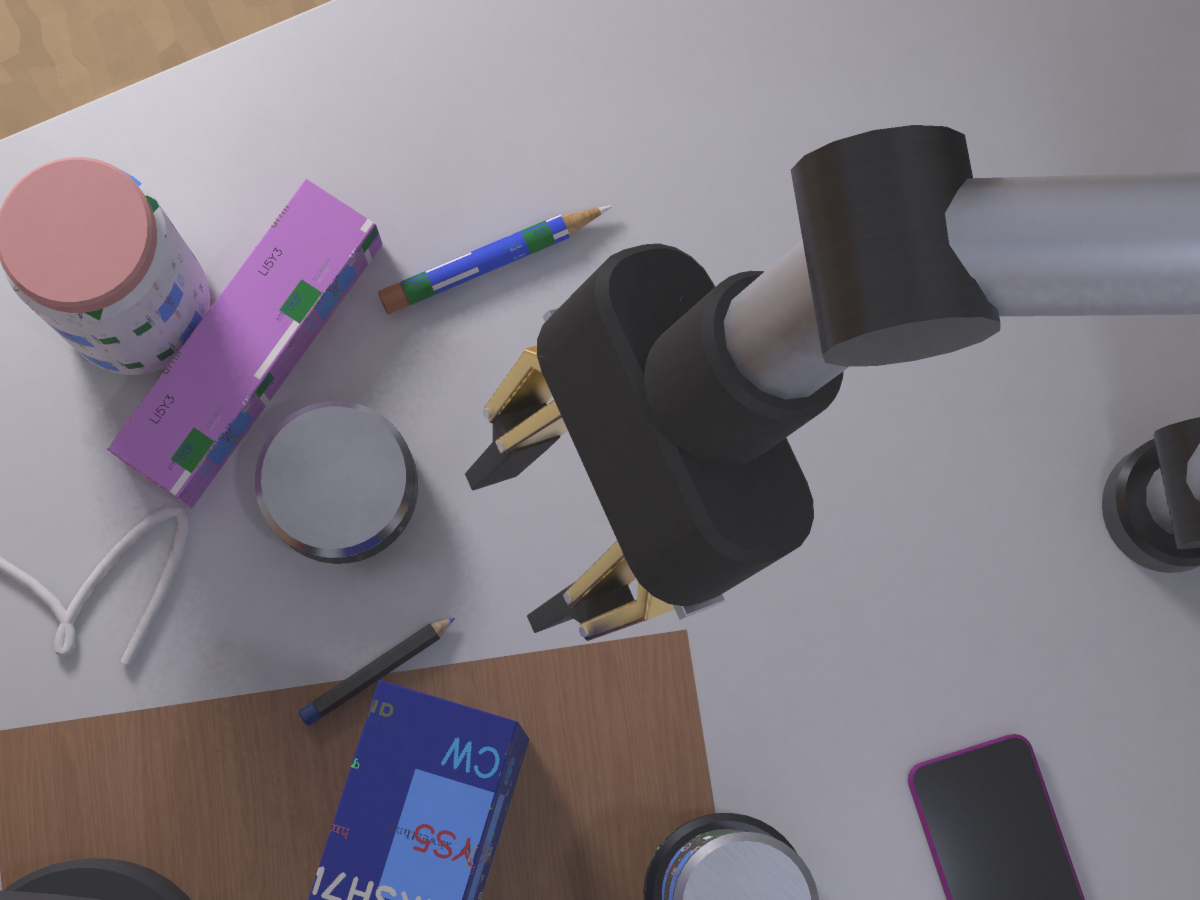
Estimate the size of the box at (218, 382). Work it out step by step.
Real span ≈ 18.2 cm
Opposite edges: (149, 479), (346, 205)
Span in the image = √((346 − 149)² + (479 − 205)²) = 337 px
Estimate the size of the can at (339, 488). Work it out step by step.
Real span ≈ 8.8 cm
Opposite edges: (294, 412), (378, 552)
Span in the image = √((378 − 294)² + (552 − 412)²) = 163 px
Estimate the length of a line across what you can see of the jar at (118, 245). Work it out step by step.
Real span ≈ 8.0 cm
Opposite edges: (47, 323), (157, 203)
Span in the image = √((157 − 47)² + (323 − 203)²) = 163 px
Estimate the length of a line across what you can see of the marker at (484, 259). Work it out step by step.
Real span ≈ 13.9 cm
Opposite edges: (382, 303), (611, 206)
Span in the image = √((611 − 382)² + (303 − 206)²) = 249 px
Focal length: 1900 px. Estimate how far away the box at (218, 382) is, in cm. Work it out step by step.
Depth = focal length × real span ÷ span in the image = 1900 × 18.2 ÷ 337 = 102.6 cm
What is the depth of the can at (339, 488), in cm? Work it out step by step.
Depth = focal length × real span ÷ span in the image = 1900 × 8.8 ÷ 163 = 102.6 cm
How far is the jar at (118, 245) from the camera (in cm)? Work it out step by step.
Depth = focal length × real span ÷ span in the image = 1900 × 8.0 ÷ 163 = 93.3 cm
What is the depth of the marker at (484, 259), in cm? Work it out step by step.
Depth = focal length × real span ÷ span in the image = 1900 × 13.9 ÷ 249 = 106.1 cm
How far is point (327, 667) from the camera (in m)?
1.02
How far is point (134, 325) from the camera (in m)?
0.96
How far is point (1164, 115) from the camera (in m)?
1.09
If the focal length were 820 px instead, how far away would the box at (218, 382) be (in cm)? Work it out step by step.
Depth = focal length × real span ÷ span in the image = 820 × 18.2 ÷ 337 = 44.3 cm
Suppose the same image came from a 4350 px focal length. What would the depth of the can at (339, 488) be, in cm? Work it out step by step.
Depth = focal length × real span ÷ span in the image = 4350 × 8.8 ÷ 163 = 234.8 cm
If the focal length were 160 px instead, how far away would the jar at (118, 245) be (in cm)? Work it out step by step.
Depth = focal length × real span ÷ span in the image = 160 × 8.0 ÷ 163 = 7.9 cm
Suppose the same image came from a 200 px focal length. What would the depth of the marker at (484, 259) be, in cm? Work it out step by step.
Depth = focal length × real span ÷ span in the image = 200 × 13.9 ÷ 249 = 11.2 cm
